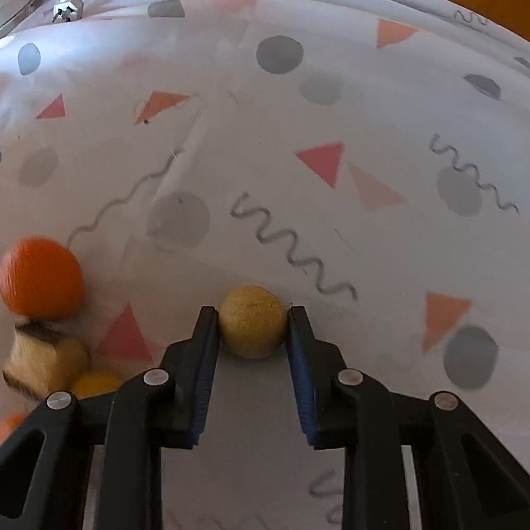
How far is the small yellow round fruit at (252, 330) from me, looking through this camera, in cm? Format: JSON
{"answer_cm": 10.4}
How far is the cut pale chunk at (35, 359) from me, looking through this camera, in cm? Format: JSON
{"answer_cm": 9.1}
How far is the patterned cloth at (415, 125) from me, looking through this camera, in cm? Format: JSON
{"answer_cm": 16.3}
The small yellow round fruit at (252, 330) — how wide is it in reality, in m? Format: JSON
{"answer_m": 0.024}
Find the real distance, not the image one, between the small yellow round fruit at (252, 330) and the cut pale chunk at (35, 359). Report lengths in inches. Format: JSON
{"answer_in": 3.2}
